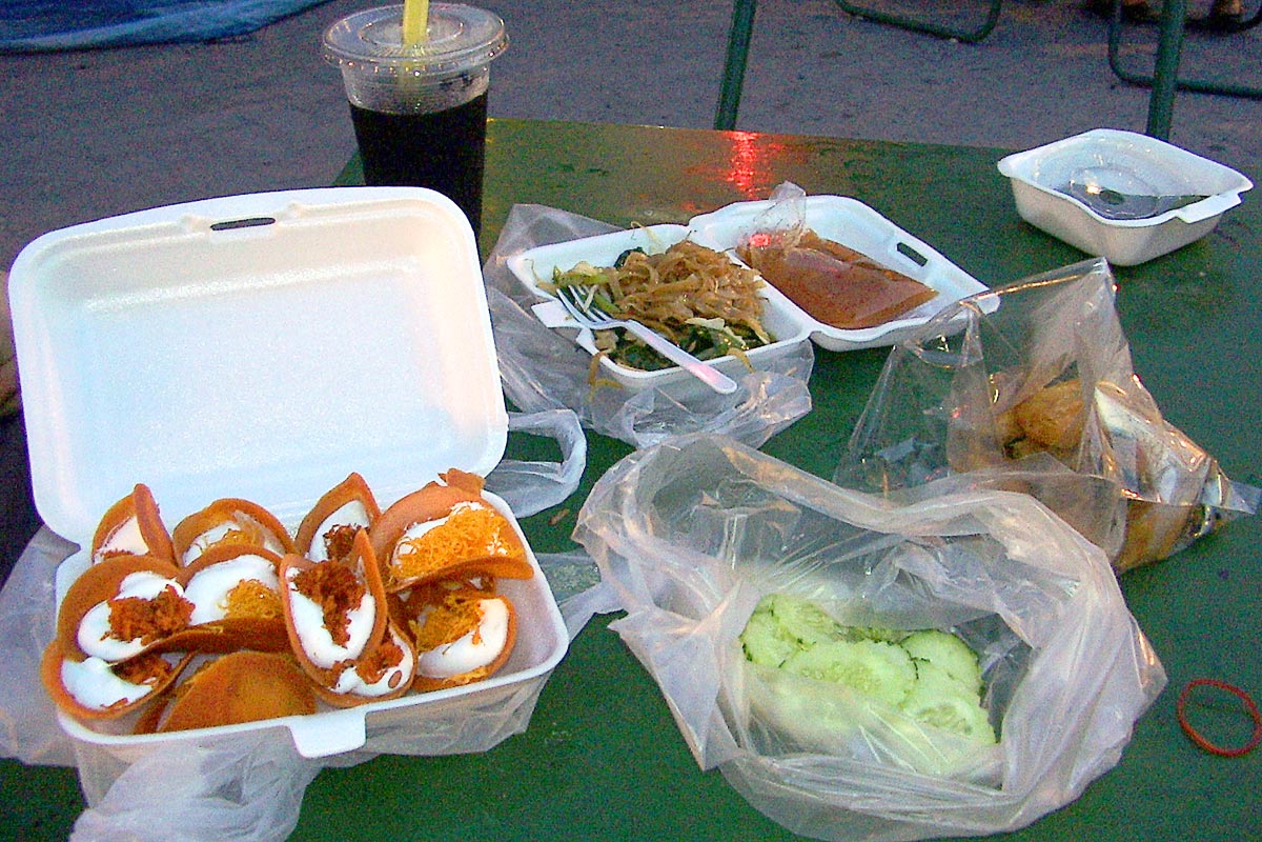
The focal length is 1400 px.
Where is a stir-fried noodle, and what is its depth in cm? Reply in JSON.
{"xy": [675, 301], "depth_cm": 72.1}
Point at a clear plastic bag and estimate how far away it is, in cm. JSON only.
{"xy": [612, 406], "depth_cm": 67.9}
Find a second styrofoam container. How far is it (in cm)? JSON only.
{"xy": [271, 396], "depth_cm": 62.6}
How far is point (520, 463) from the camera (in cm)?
65.0
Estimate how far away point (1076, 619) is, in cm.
53.2
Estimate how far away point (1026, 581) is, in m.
0.563
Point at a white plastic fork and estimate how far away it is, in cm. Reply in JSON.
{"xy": [649, 336], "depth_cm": 70.0}
